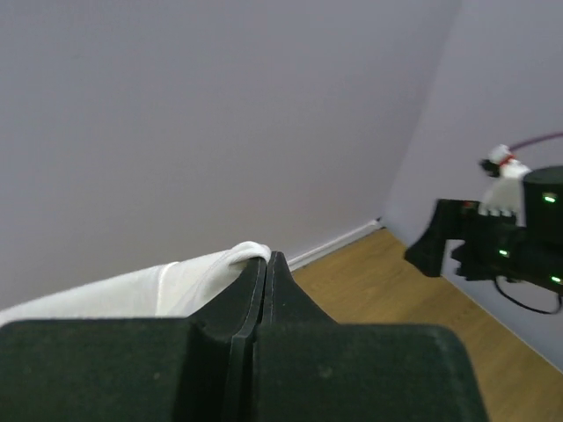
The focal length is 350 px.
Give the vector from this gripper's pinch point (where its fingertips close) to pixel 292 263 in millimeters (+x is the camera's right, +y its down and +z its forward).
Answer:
(27, 98, 691)

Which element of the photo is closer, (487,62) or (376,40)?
(376,40)

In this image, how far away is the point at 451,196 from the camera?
0.826 meters

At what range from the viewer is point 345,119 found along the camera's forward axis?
2.183 feet

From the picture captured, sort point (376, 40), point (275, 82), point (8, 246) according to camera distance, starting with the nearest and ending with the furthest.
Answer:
point (8, 246) < point (275, 82) < point (376, 40)

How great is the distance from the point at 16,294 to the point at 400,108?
2.526ft

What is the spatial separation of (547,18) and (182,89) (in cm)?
61.9

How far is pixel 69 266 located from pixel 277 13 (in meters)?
0.464

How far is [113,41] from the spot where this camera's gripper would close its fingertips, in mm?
350

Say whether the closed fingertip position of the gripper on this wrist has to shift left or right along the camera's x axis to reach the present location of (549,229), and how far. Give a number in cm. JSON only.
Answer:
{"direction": "right", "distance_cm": 26.1}

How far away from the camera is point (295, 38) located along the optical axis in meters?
0.498

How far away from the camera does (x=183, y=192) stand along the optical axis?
54.3 centimetres

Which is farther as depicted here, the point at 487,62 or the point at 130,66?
the point at 487,62

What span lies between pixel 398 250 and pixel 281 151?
0.475m

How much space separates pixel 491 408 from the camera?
0.625 meters

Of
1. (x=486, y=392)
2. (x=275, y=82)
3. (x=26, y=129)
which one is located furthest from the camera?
(x=486, y=392)

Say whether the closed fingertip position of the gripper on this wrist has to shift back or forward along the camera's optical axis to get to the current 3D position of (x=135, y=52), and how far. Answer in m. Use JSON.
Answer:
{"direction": "forward", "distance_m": 0.237}

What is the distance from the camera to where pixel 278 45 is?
488 millimetres

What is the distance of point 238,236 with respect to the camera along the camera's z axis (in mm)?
687

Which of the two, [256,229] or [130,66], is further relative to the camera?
[256,229]

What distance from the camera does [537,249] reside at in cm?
34.7

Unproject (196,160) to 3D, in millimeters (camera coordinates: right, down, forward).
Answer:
(-132, -83, 521)

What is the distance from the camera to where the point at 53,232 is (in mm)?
455

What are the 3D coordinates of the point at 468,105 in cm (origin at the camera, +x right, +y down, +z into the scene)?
(39.4, -23.5, 72.8)

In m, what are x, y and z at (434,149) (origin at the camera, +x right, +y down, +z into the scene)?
(0.361, -0.157, 0.824)

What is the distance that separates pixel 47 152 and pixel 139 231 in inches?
7.08

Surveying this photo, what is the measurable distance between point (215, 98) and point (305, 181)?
0.286 metres
